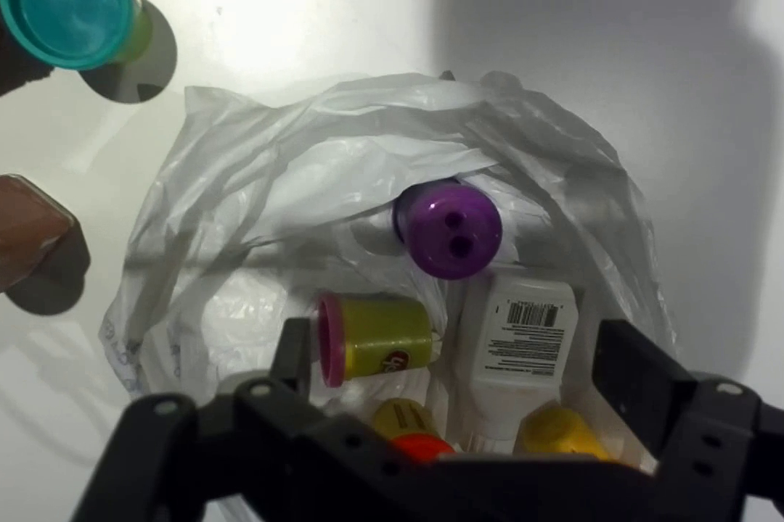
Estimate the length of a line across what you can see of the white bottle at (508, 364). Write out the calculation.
Physical size: about 5.7 cm
Edge pixels: (457, 356), (561, 374)
Size in the image = sqrt((561 - 457)^2 + (374 - 356)^2) = 106 px
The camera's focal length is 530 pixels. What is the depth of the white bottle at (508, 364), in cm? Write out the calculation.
Distance from the camera = focal length * physical size / size in the image = 530 * 5.7 / 106 = 28.5 cm
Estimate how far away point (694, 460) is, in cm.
8.7
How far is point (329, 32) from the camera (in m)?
0.274
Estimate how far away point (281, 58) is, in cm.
27.5
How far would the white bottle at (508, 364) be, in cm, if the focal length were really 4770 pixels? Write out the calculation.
Distance from the camera = focal length * physical size / size in the image = 4770 * 5.7 / 106 = 256.5 cm
